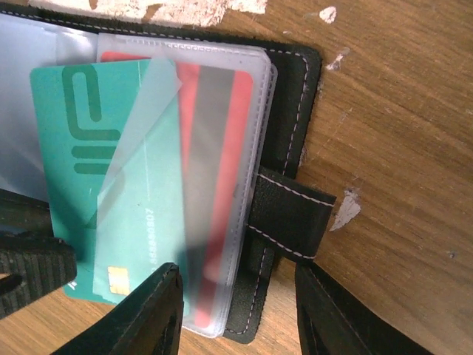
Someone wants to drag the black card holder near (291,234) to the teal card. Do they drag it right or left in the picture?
left

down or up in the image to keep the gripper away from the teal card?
down

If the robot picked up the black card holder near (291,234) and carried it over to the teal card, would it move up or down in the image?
up

